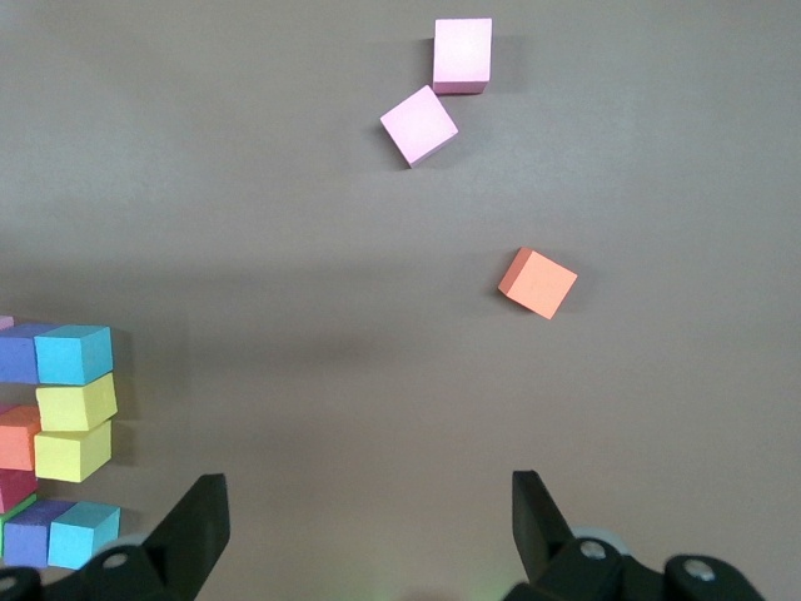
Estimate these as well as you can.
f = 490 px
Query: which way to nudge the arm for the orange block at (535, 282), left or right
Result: right
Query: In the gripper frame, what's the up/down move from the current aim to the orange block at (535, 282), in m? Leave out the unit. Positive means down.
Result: -0.038
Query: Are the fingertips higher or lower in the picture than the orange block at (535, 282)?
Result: lower
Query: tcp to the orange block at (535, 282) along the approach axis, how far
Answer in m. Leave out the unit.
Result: 0.385
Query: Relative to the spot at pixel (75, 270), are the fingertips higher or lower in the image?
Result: lower
